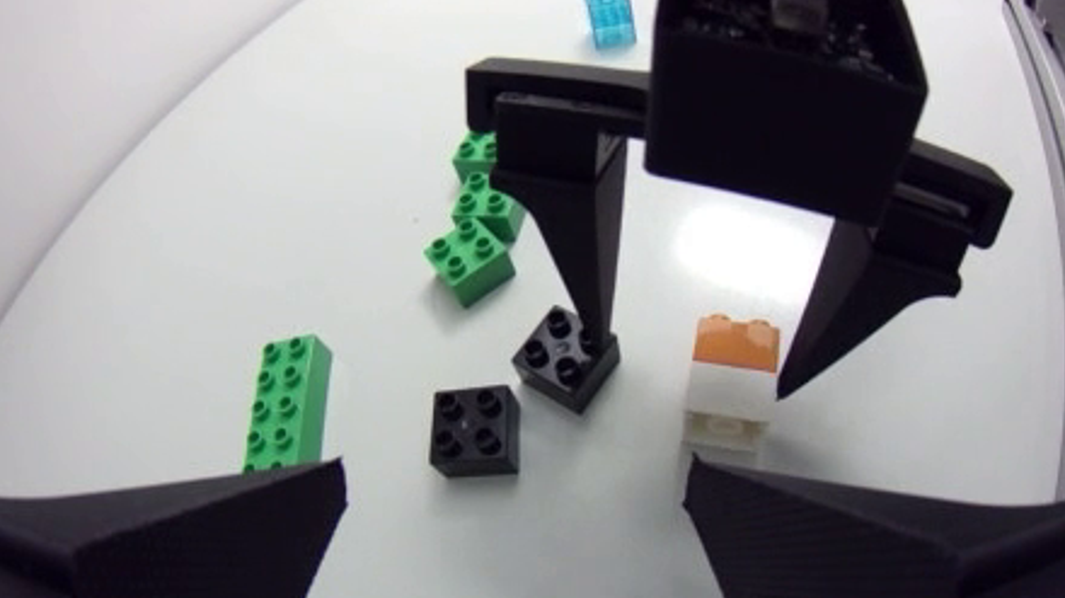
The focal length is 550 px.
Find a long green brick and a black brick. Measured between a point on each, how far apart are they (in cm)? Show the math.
Long green brick: pixel (286, 398), depth ~ 23.8 cm
Black brick: pixel (478, 429), depth ~ 20.6 cm
Difference across the image ~ 9.1 cm
Depth difference = 23.8 - 20.6 = 3.2 cm
Distance = sqrt(difference across the image**2 + depth difference**2) = sqrt(9.1**2 + 3.2**2) = 9.6 cm
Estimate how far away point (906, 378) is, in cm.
18.8
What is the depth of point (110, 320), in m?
0.358
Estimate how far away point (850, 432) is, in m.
0.186
